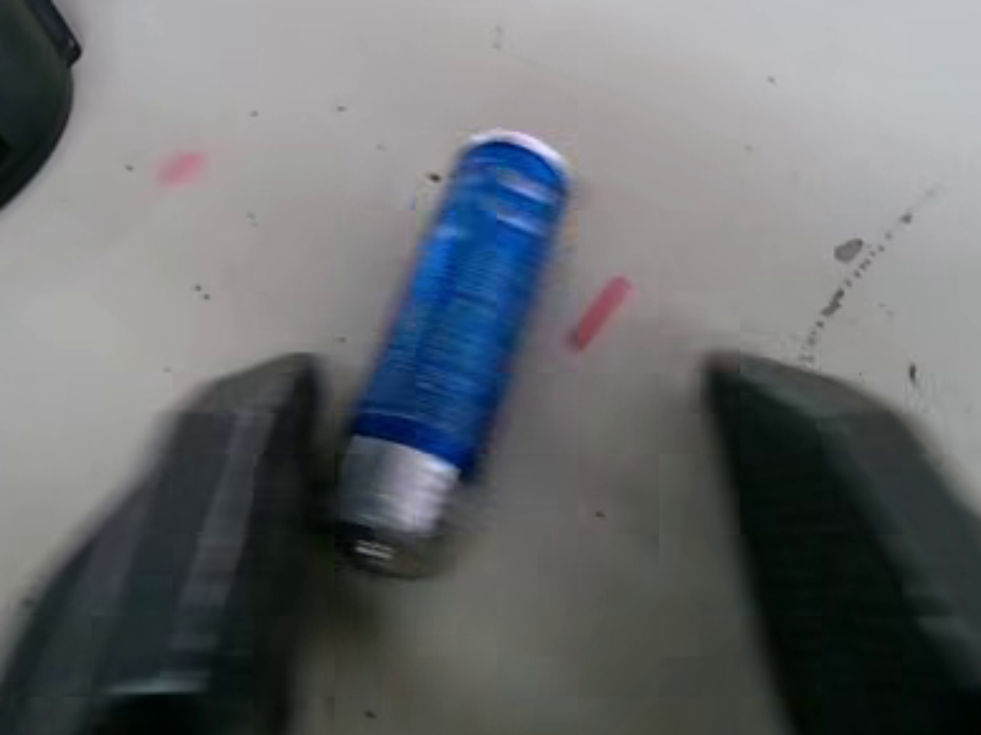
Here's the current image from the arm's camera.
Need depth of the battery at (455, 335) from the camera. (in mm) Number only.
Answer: 99
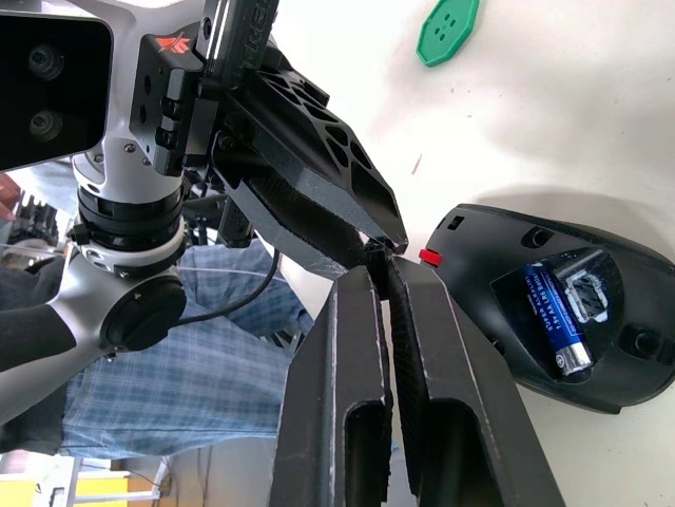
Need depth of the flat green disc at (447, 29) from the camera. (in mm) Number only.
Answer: 255
